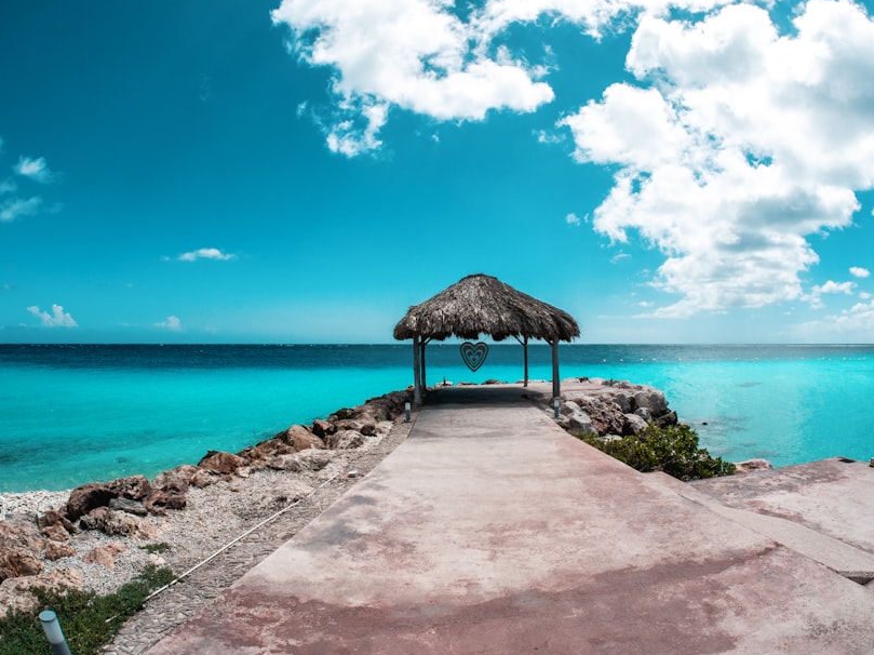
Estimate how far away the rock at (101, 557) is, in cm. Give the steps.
Opposite edges: (85, 552), (121, 552)
Physical size ≈ 31.6 cm
Size in the image = 121 - 85 = 36 px
Focal length ≈ 570 px
Distance = focal length · physical size / size in the image = 570 · 31.6 / 36 = 500.3 cm
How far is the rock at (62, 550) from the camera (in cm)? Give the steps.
Opposite edges: (44, 547), (76, 553)
Physical size ≈ 28.4 cm
Size in the image = √((76 - 44)² + (553 - 547)²) = 33 px
Distance = focal length · physical size / size in the image = 570 · 28.4 / 33 = 490.5 cm
